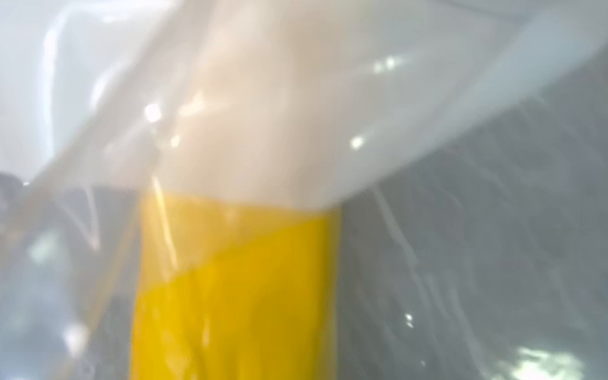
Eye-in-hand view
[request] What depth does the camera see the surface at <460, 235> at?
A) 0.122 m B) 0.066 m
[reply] A
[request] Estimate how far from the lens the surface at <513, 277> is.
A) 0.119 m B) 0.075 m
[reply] A
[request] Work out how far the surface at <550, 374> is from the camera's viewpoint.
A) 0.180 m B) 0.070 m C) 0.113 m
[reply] C
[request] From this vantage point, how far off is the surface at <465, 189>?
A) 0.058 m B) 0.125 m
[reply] B
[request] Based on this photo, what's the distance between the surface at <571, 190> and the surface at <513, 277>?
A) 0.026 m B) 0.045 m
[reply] A
